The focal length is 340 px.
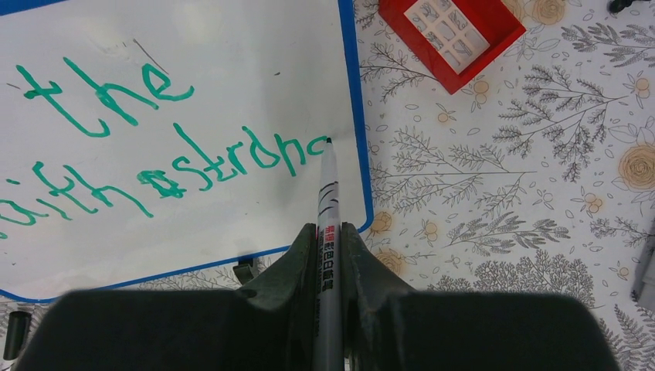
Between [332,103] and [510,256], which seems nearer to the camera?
[332,103]

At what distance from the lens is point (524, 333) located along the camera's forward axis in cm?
3.0

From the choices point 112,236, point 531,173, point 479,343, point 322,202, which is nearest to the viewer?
point 479,343

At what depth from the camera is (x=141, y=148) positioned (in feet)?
0.578

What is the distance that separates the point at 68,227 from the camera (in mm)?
214

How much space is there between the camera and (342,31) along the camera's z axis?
0.145 m

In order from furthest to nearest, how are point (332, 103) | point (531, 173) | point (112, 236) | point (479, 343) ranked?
point (531, 173)
point (112, 236)
point (332, 103)
point (479, 343)

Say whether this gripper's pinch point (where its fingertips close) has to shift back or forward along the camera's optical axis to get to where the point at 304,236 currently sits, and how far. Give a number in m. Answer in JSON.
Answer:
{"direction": "back", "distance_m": 0.029}

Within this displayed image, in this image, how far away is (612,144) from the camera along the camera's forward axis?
0.950 feet

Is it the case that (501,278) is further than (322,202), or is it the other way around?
(501,278)

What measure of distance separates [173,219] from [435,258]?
21.5 cm

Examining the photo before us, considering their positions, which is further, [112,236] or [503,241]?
[503,241]

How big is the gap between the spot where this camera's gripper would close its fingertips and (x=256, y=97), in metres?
0.074

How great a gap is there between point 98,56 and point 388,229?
0.235 meters

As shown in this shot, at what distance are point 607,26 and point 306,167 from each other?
0.295 meters

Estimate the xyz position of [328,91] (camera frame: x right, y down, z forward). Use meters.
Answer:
(-0.001, -0.049, 0.168)

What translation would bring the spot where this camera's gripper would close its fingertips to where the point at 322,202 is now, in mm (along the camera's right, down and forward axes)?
(-3, -12, 4)

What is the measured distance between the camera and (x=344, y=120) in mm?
183

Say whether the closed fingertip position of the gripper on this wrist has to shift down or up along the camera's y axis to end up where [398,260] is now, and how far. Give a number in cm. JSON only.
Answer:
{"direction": "down", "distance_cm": 4.5}

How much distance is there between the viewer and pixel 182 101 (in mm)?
159

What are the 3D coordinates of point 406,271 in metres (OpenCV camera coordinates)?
(0.068, 0.073, 0.297)

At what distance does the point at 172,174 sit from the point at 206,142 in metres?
0.033

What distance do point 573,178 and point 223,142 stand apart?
0.964 feet

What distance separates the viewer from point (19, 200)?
0.190 metres

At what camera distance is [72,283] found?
266 mm

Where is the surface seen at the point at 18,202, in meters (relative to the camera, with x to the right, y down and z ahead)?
(-0.180, 0.007, 0.190)

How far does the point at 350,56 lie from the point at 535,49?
0.736 feet
